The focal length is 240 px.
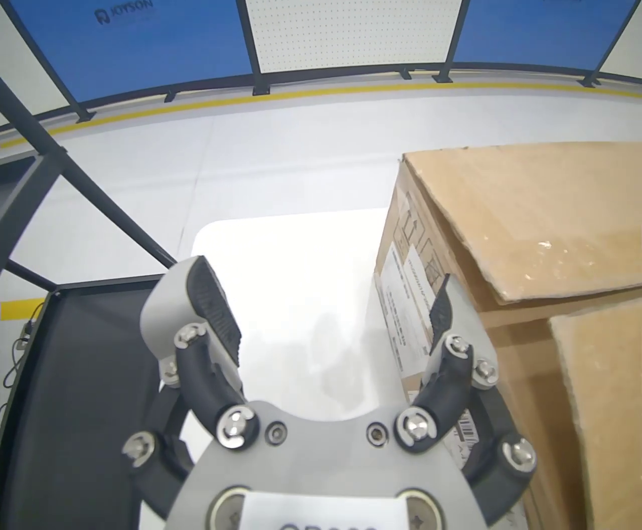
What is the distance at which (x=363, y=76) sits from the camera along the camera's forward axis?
1.885m

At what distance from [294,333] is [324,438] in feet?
0.697

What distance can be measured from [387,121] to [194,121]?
1.379 metres

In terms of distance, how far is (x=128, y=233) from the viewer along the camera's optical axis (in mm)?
418

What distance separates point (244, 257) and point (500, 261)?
0.932ft

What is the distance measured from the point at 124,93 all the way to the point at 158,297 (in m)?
2.682

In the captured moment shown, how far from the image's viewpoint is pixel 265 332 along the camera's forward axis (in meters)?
0.265

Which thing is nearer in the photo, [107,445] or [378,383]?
[378,383]

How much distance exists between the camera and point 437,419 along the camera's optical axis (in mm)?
62

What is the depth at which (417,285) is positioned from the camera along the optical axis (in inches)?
6.63

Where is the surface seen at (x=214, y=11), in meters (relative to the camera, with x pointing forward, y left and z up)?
(1.435, 0.738, 1.661)

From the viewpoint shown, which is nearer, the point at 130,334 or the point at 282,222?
the point at 282,222

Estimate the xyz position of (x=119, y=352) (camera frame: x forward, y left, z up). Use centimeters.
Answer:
(49.6, 45.2, -19.0)

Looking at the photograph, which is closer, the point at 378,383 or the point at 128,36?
the point at 378,383

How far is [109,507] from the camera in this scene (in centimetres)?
35.6

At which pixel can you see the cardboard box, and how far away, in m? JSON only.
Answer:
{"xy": [526, 216], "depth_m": 0.110}

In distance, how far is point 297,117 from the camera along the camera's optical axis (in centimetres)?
166.0

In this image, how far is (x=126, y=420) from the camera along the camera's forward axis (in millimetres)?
430
